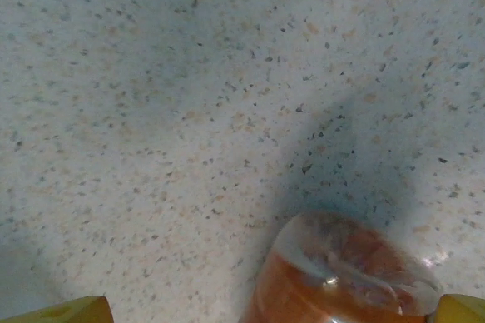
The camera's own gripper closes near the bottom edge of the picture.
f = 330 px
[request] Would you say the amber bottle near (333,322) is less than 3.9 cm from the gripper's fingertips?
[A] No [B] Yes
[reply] B
